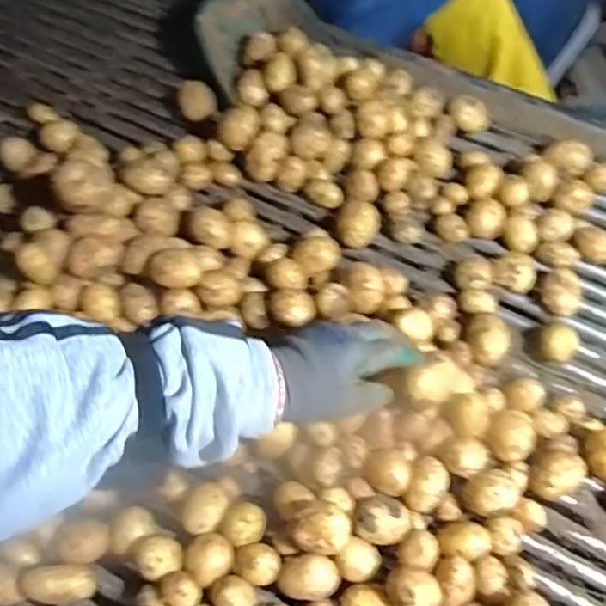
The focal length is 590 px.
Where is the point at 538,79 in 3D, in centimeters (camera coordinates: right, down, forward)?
(46.0, -42.9, 119.0)

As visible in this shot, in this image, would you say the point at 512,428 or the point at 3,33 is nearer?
the point at 512,428

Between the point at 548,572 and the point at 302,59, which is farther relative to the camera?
the point at 302,59

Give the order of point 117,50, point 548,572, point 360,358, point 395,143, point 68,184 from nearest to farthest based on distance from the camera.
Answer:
point 360,358
point 548,572
point 68,184
point 395,143
point 117,50

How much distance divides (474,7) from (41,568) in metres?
1.11

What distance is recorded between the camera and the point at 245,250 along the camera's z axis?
2.523 feet

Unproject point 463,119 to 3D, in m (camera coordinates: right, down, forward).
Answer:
(0.231, -0.258, 0.872)

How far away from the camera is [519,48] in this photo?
45.43 inches

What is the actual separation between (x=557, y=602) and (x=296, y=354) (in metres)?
0.36

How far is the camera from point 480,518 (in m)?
0.57

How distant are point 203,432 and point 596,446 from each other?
1.344ft

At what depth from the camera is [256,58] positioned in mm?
940

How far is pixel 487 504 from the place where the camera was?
54.9 cm

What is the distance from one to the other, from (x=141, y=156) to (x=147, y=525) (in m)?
0.48

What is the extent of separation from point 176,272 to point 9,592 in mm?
356

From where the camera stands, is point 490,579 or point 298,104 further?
point 298,104

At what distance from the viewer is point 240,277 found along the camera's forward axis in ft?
2.42

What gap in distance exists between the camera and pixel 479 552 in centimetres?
52.8

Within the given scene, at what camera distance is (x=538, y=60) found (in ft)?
3.81

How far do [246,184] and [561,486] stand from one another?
0.57 m

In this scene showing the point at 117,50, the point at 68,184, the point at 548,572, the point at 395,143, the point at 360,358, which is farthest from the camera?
the point at 117,50

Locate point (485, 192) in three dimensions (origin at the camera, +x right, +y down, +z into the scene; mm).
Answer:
(245, -145, 803)

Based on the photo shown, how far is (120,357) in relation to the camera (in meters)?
0.40
